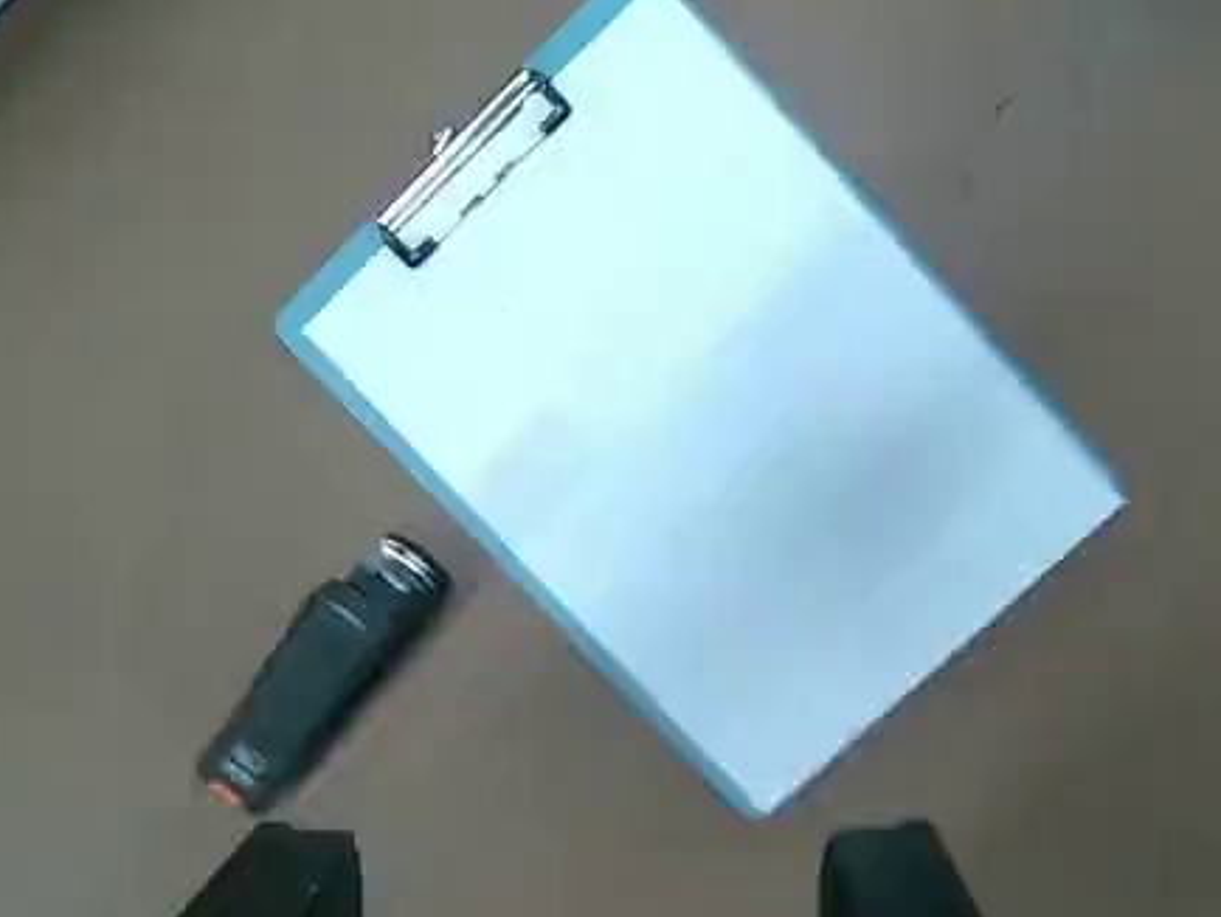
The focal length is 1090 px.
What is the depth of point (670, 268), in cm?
45.9
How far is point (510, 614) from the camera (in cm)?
48.4
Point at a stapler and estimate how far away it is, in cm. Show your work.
Position in the image: (330, 679)
Edge pixels: (217, 795), (422, 549)
Size in pixels = sqrt((422 - 217)^2 + (795 - 549)^2) = 320 px
True size ≈ 13.1 cm
Distance = focal length * true size / size in pixels = 1090 * 13.1 / 320 = 44.6 cm
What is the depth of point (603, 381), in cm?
46.7
